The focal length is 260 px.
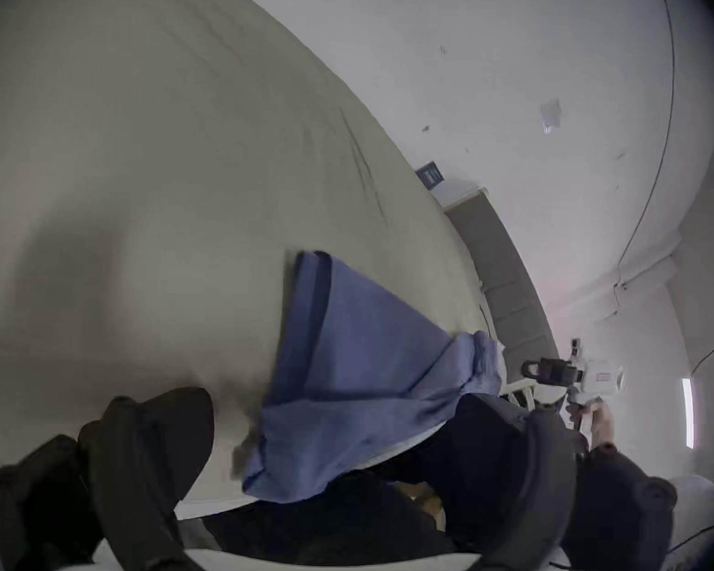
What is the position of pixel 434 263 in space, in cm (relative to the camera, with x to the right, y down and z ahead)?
(17.9, -5.0, 58.0)

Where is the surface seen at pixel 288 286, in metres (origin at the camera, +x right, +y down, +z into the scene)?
(-0.043, 0.001, 0.158)

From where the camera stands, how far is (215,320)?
0.353 feet

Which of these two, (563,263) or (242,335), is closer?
(242,335)

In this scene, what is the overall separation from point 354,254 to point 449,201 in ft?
5.29

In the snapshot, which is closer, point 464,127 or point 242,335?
point 242,335

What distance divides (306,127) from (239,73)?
10.8 cm

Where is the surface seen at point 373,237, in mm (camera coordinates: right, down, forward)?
(20, -58, 312)

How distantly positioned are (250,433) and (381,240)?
0.27 meters

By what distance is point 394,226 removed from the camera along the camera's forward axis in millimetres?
410

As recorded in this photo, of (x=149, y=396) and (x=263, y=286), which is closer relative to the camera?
(x=149, y=396)

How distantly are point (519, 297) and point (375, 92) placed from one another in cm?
120.1

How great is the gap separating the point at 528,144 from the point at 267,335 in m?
1.83

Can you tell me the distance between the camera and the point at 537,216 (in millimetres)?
1834

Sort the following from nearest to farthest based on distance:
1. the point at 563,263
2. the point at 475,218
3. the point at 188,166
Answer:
the point at 188,166 → the point at 475,218 → the point at 563,263

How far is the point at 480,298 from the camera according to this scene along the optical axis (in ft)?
3.76

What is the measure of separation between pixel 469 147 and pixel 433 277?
119.2cm

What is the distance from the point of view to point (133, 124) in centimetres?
8.6

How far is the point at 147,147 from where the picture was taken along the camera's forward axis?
94mm

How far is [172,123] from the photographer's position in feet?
0.36

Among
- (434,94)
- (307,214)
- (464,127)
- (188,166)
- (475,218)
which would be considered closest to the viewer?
(188,166)

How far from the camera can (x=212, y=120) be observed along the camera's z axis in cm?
14.2

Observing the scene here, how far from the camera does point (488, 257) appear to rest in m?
1.32
